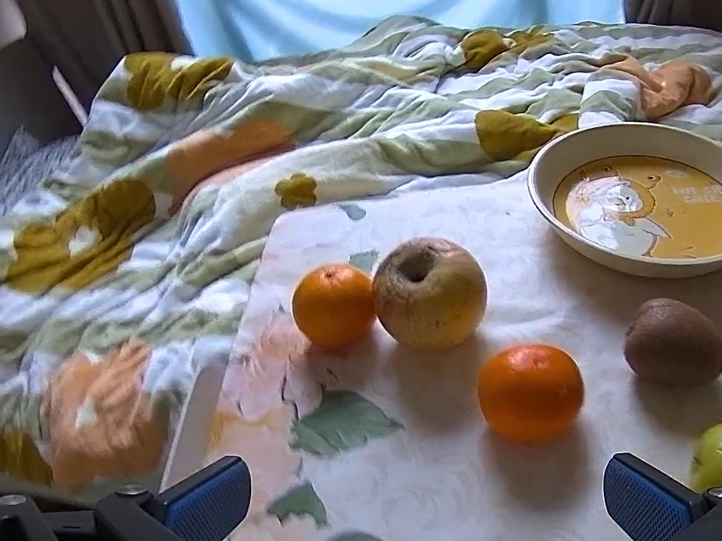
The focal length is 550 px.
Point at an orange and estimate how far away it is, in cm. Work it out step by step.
Position in the image: (530, 387)
Edge pixels: (478, 393), (583, 393)
Span in pixels = 583 − 478 = 105 px
Physical span ≈ 5.6 cm
Depth = focal length × physical span ÷ span in pixels = 550 × 5.6 ÷ 105 = 29.3 cm
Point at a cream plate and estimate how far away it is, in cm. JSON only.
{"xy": [645, 198], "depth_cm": 41.3}
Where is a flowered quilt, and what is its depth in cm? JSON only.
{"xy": [42, 367], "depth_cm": 67.5}
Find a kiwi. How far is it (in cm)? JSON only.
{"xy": [674, 344], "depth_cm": 28.3}
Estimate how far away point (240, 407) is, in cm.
34.3
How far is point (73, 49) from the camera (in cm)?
117.4
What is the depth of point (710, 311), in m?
0.332
